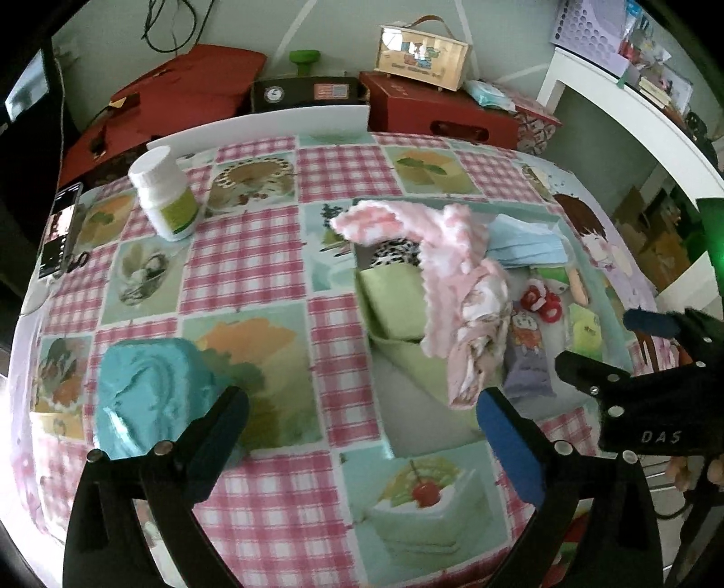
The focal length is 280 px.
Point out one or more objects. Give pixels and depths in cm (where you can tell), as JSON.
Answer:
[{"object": "folded green cloth", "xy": [394, 303], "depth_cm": 18.8}, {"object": "teal box", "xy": [150, 398], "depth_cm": 10.2}, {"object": "phone", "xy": [61, 235]}, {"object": "white bottle", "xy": [165, 199], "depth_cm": 20.3}]

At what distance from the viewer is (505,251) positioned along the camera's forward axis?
248 mm

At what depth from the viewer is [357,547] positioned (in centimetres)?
14.1

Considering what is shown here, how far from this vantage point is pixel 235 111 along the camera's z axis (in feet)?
1.10

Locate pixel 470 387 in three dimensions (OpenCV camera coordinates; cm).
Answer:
(7.0, 4.8, 16.2)

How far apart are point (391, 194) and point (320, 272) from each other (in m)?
0.14

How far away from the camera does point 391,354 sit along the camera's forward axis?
199mm

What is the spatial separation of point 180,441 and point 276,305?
6.57 inches

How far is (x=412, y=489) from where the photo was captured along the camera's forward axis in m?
0.17

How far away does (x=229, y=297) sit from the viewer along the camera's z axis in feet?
0.74

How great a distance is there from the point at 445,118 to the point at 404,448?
564mm

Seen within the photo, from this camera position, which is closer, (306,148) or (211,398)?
(211,398)

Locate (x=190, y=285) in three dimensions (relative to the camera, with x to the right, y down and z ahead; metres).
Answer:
(-0.163, -0.025, 0.230)

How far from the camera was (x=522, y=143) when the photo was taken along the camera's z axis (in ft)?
1.82

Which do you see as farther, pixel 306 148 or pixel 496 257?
pixel 306 148

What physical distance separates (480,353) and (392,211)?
127mm

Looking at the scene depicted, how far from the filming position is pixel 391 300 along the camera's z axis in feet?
0.62

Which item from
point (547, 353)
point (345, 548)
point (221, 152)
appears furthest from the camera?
point (221, 152)
